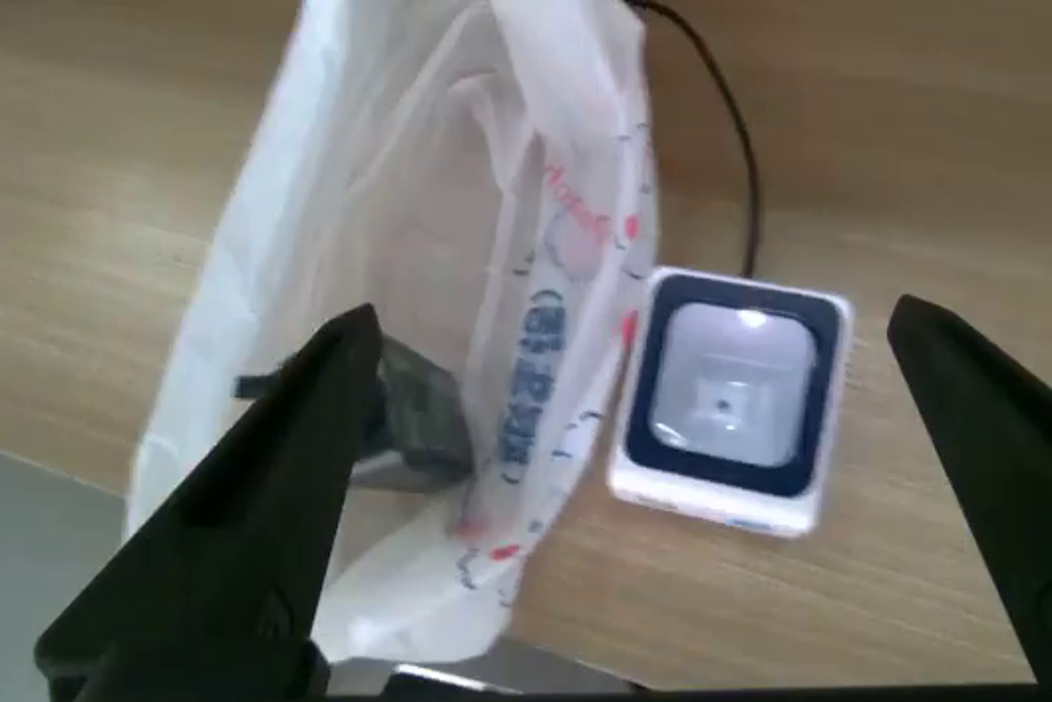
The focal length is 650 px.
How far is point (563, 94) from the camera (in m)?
0.350
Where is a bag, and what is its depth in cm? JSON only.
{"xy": [444, 197], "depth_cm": 40.2}
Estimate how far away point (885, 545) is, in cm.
32.0
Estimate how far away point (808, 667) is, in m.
0.311
